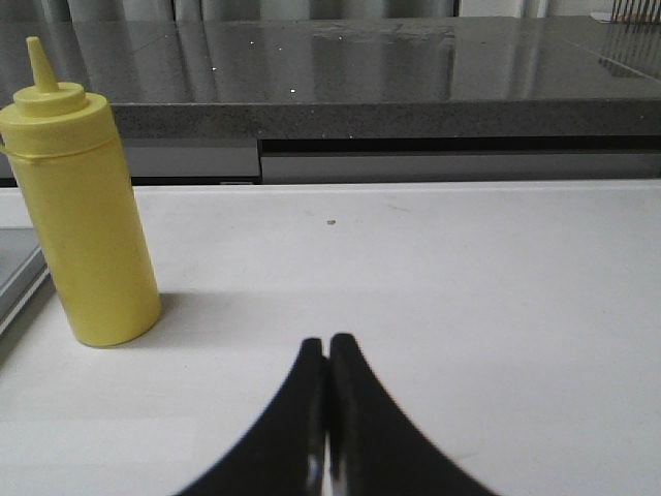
- Guess how far the bottle at (81, 208) is from the lens. Round it.
- 0.31 m
- Using depth, how far is the bottle at (81, 208) from point (611, 99)? Round it.
- 0.51 m
- Please compute the straight-line distance between point (595, 386) and point (616, 231). Round it.
- 0.22 m
- between point (358, 252) and point (524, 471) which is further from camera
- point (358, 252)
- is the camera less than 0.3 m away from point (253, 260)
- no
- From where the camera stands, is point (595, 386) or point (616, 231) closer?
- point (595, 386)
- For this image, determine the depth of point (609, 202). Round it.
- 0.53 m
- I'd like the distance from the camera to point (611, 99). Round it.
- 0.53 m
